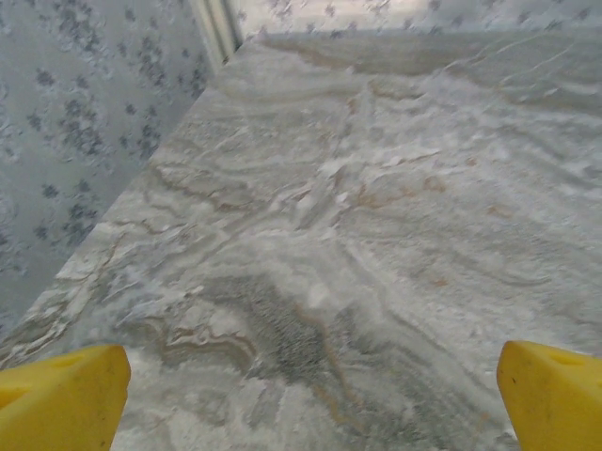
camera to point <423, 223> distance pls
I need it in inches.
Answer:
8.9
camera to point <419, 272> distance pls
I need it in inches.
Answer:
8.1
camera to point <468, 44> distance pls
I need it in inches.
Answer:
14.0
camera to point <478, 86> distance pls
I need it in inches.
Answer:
12.1
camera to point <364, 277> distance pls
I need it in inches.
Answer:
8.2
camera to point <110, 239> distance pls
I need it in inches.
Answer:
10.4
